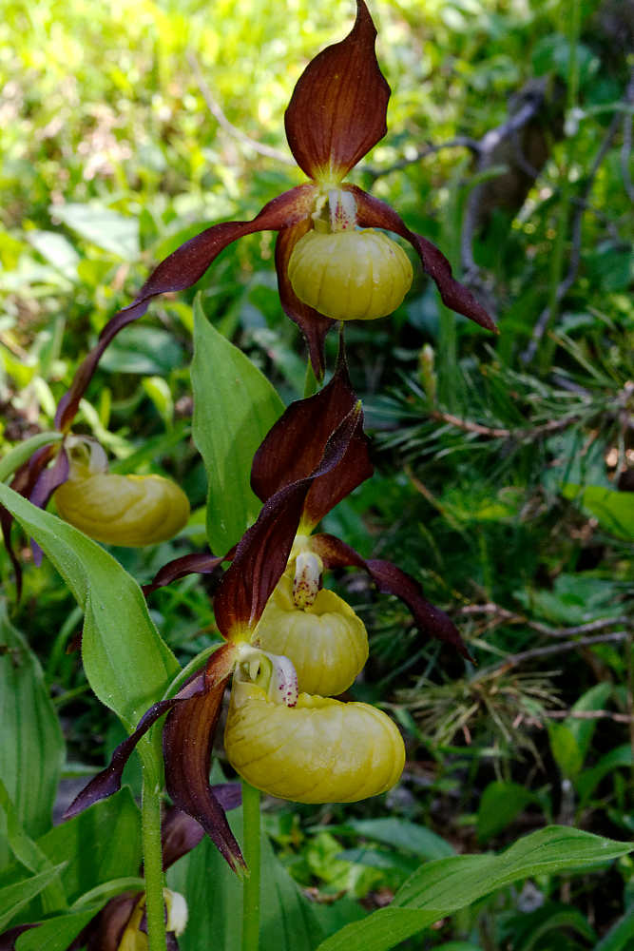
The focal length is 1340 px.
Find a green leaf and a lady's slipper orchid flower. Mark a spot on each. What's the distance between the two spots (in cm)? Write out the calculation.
Green leaf: pixel (229, 428), depth ≈ 28.4 cm
Lady's slipper orchid flower: pixel (222, 663), depth ≈ 25.9 cm
Gap across the image ≈ 4.6 cm
Depth gap = 28.4 - 25.9 = 2.5 cm
Total distance = sqrt(gap across the image^2 + depth gap^2) = sqrt(4.6^2 + 2.5^2) = 5.2 cm
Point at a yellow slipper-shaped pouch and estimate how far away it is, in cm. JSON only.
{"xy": [312, 746], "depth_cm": 23.9}
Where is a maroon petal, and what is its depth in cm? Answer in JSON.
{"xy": [184, 278], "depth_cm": 27.2}
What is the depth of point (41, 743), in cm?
30.7
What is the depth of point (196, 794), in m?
0.247
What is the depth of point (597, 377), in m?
0.344
